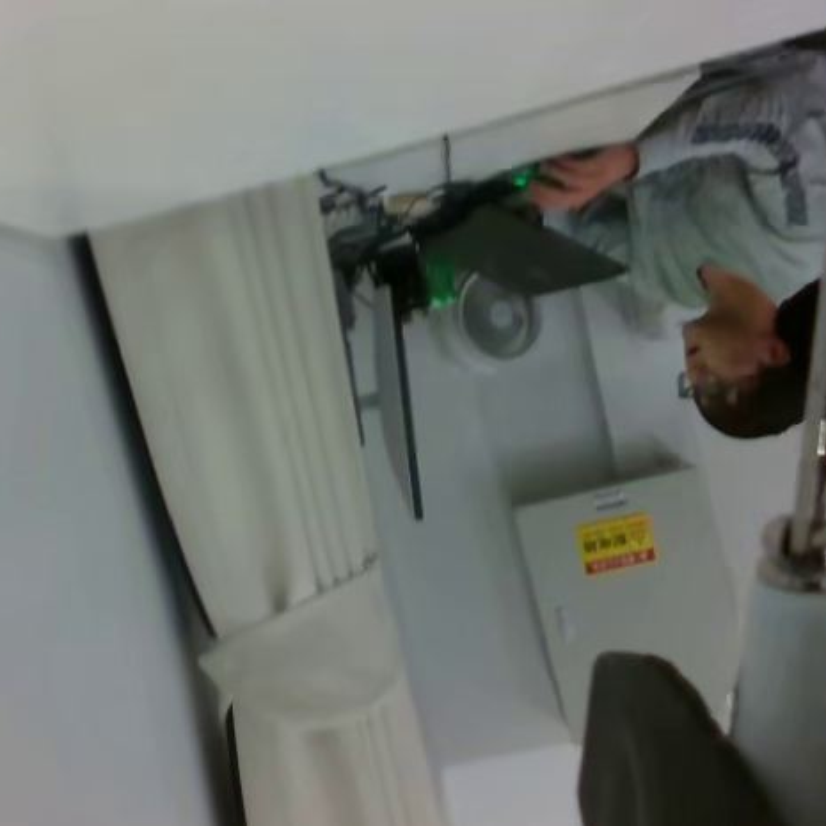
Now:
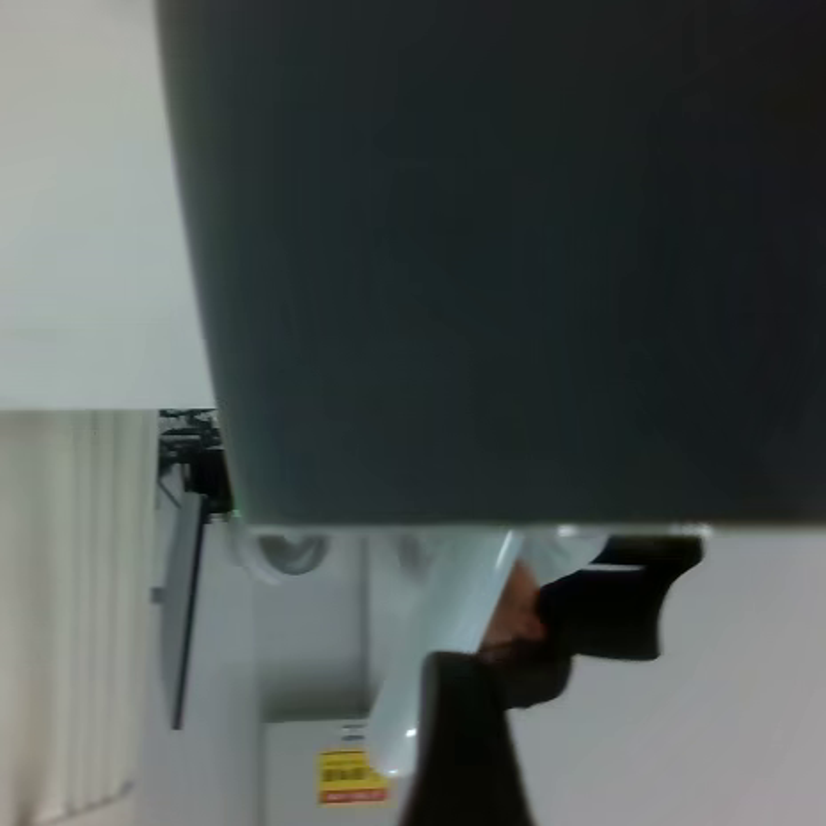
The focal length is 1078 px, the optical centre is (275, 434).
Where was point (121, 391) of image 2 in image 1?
[258, 152]
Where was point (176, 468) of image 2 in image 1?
[363, 270]
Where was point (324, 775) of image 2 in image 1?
[585, 546]
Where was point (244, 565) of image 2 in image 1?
[456, 359]
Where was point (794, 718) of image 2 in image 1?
out of view
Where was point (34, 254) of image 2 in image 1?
out of view
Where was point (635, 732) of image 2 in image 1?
out of view
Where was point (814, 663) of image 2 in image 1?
out of view
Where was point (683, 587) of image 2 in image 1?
out of view
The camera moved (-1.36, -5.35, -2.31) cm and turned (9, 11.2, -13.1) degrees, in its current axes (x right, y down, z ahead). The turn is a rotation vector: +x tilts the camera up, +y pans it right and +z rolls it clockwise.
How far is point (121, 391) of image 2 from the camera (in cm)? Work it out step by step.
Same point in image 1: (258, 152)
Lens distortion: small
Corrected for the turn = (258, 152) rotated by (-9, -11.2, 13.1) degrees = (94, 303)
Disparity in y = 303 - 391 = -88 px
Pixels from centre = 303 - 434 = -131 px
Depth = (focal length * move down - pixels from centre * move ahead) / disparity = (1078 * (-5.35) - (-131) * (-2.31)) / (-88) = (-5767.3 - 302.61) / (-88) = -6069.91 / (-88) = 69.0 cm
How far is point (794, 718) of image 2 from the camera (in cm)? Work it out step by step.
Same point in image 1: out of view, so can't triangulate
Depth by eye: about 267.1 cm
